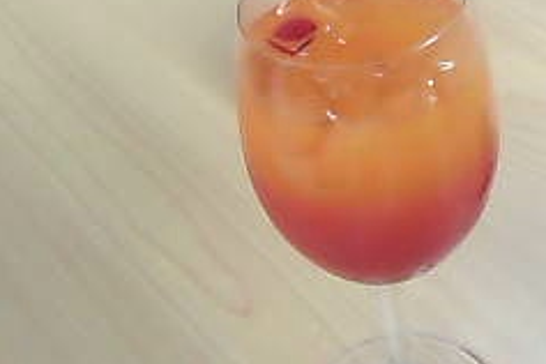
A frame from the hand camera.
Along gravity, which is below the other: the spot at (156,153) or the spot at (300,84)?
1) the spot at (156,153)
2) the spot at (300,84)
1

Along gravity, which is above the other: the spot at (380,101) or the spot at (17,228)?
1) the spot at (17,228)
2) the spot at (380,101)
2

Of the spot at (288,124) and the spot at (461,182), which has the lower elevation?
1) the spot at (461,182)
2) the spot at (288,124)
1

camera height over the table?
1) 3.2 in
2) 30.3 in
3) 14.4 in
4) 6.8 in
3

